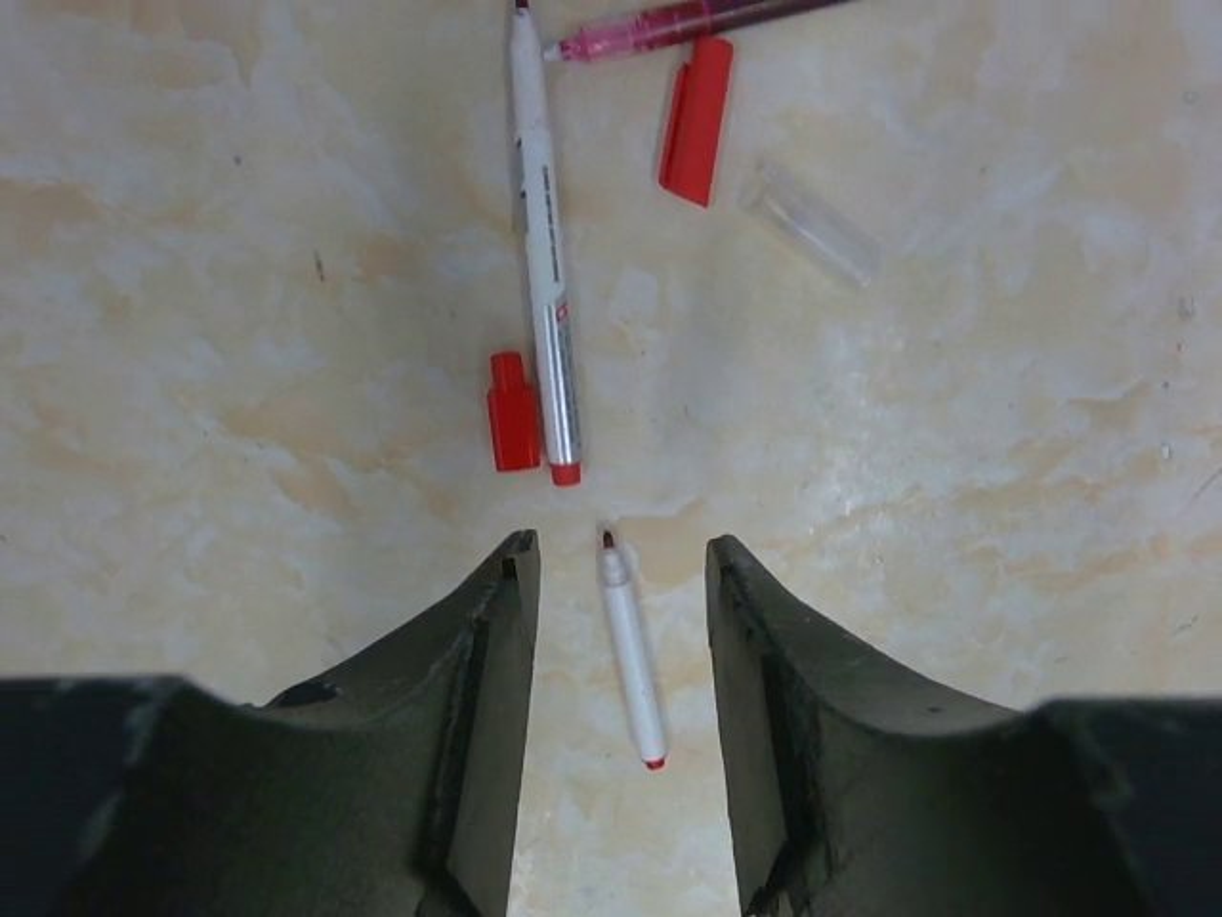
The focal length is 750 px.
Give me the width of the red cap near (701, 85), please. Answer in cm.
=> The red cap near (701, 85): about 1.4 cm.
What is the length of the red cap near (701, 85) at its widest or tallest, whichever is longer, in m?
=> Somewhere around 0.040 m.
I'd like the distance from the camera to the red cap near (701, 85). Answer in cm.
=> I'd estimate 19.6 cm.
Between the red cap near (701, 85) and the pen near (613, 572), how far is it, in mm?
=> Best guess: 142 mm.
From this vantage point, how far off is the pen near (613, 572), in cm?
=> Depth: 23.5 cm.
